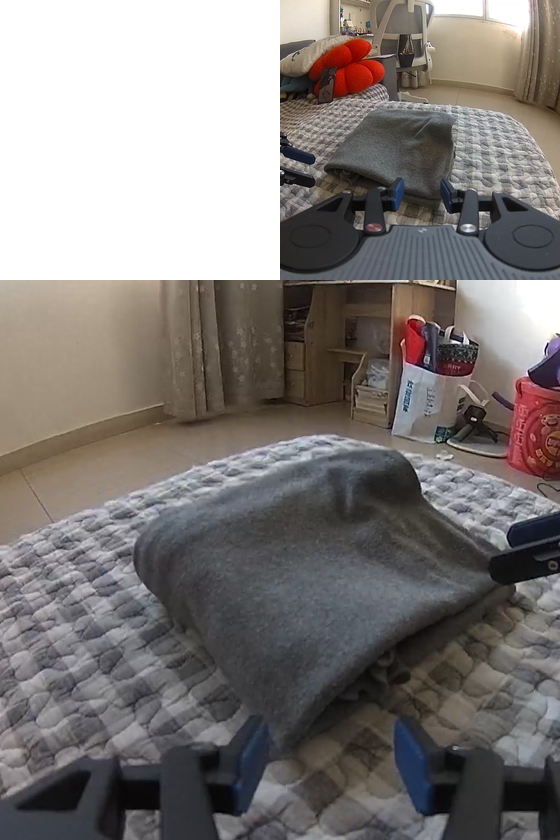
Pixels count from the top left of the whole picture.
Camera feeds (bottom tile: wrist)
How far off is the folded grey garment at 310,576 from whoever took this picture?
9.4 inches

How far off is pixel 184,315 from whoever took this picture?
76.5 inches

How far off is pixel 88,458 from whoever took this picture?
75.9 inches

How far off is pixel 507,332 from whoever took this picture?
64.2 inches

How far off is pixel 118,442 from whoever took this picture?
82.3 inches

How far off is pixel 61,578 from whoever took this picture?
13.0 inches

